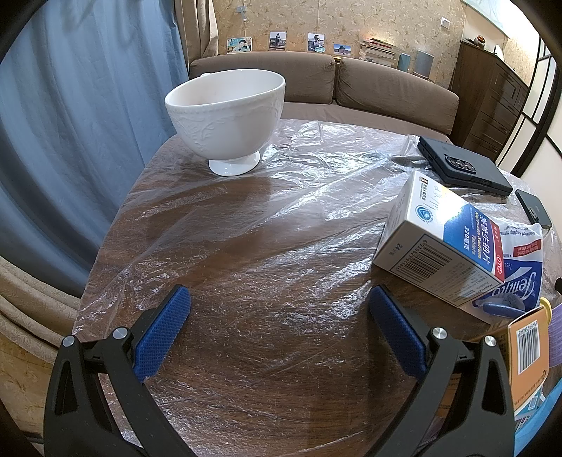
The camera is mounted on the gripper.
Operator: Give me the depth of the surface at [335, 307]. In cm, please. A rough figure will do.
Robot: 11cm
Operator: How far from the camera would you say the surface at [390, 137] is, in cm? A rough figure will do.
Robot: 21cm
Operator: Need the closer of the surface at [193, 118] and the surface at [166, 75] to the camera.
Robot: the surface at [193, 118]
